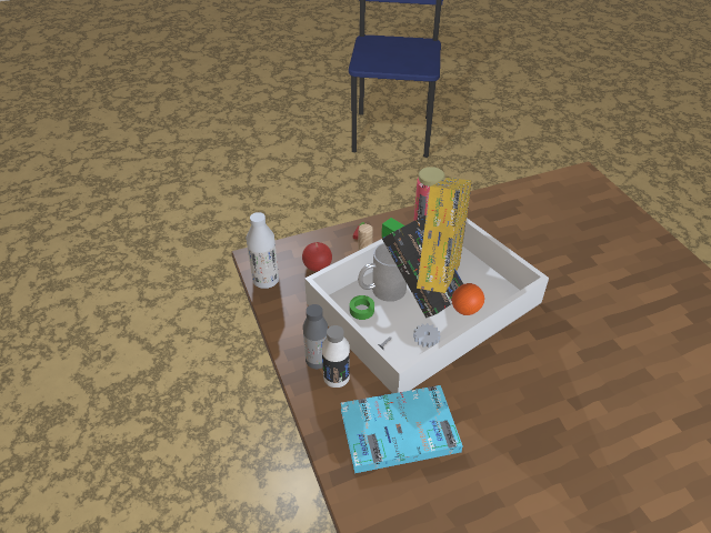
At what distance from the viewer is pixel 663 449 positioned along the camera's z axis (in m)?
1.101

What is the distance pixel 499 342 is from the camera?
1.273 m

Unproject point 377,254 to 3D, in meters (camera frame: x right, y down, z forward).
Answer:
(0.046, -0.024, 1.330)

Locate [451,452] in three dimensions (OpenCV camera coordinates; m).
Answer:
(0.165, 0.319, 1.091)

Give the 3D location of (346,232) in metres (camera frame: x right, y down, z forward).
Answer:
(-0.022, -0.080, 1.513)

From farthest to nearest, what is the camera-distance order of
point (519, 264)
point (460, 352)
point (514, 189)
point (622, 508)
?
point (514, 189) → point (519, 264) → point (460, 352) → point (622, 508)

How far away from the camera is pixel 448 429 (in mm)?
1107

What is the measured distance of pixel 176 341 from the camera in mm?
2438

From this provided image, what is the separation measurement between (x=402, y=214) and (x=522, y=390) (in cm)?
55.3

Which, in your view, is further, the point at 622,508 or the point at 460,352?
the point at 460,352

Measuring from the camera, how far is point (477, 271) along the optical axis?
141.5 centimetres

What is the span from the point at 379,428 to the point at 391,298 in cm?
31.8

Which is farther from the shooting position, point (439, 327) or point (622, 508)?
point (439, 327)

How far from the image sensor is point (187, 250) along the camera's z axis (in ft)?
9.206

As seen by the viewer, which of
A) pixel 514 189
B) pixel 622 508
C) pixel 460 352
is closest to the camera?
pixel 622 508

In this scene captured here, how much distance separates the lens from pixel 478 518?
1.014 m

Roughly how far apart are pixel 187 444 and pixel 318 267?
105.8 centimetres

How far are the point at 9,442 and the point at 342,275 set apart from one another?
1469 mm

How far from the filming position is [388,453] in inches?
42.27

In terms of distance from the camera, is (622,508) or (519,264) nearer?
(622,508)

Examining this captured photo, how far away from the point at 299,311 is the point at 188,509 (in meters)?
0.988

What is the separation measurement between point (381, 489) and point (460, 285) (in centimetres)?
41.6

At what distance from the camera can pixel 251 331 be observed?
2.474m
